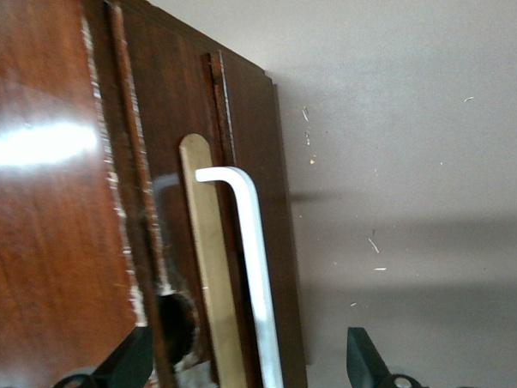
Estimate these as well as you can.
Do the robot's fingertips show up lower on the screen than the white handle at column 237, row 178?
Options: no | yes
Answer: yes
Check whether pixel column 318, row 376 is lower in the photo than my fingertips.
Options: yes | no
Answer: yes
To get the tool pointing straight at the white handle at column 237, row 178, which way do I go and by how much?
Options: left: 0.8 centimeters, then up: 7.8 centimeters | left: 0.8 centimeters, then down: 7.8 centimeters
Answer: left: 0.8 centimeters, then up: 7.8 centimeters
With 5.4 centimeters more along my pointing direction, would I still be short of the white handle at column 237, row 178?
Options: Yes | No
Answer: No
